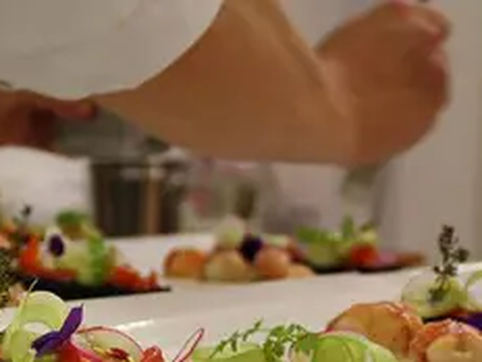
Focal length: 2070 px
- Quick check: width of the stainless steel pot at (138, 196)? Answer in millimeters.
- about 79 millimeters
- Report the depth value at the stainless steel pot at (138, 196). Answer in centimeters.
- about 177.3 centimeters
